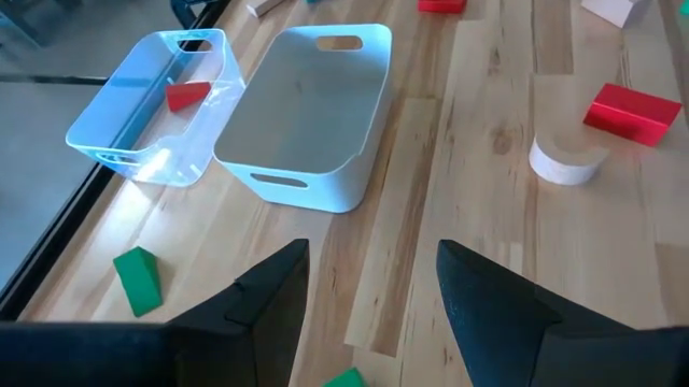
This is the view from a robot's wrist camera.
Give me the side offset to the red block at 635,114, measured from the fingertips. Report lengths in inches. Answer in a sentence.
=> Measured sideways from the fingers, the position of the red block at 635,114 is 9.7 inches to the right.
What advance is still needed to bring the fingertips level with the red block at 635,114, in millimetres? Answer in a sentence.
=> Only counting the approach direction, the red block at 635,114 is forward of the fingertip plane by 218 millimetres.
